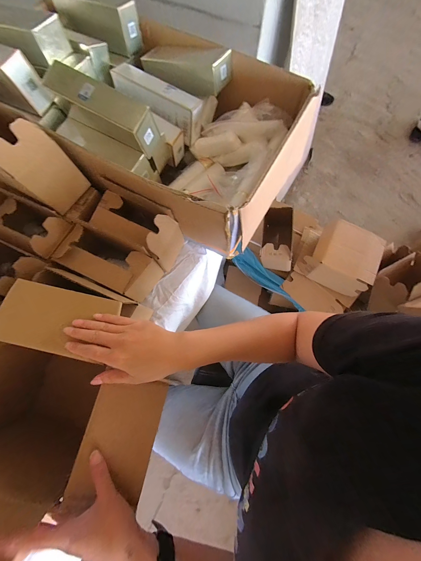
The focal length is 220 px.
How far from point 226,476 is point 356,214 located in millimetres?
1420

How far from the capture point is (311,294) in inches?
28.78

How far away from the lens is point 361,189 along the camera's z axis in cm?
130.0

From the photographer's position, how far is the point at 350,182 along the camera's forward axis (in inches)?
52.10

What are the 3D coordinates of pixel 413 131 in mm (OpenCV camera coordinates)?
(1315, -965, 1397)

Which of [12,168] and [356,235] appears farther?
[356,235]

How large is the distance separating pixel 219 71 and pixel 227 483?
2.876 feet

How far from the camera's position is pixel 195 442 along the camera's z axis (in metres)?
0.500

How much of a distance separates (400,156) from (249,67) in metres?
1.484

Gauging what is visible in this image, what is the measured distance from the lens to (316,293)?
0.727 metres

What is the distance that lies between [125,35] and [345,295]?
2.910 ft

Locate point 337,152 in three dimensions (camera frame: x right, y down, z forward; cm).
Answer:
(80.9, -81.6, 137.1)

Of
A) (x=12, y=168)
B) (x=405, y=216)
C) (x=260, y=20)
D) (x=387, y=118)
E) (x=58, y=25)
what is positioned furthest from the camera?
(x=387, y=118)

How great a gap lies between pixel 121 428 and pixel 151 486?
0.915 meters

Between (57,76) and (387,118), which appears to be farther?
(387,118)

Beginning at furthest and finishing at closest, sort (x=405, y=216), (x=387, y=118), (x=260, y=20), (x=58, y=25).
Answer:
1. (x=387, y=118)
2. (x=405, y=216)
3. (x=260, y=20)
4. (x=58, y=25)

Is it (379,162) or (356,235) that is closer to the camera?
(356,235)

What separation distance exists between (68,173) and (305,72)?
0.906 metres

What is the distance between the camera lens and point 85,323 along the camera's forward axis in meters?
0.317

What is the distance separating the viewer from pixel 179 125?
47.7 centimetres

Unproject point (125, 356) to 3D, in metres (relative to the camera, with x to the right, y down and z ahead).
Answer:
(-0.112, 0.100, 0.285)

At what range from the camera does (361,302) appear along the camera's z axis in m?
0.822

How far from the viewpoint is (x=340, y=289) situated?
692mm
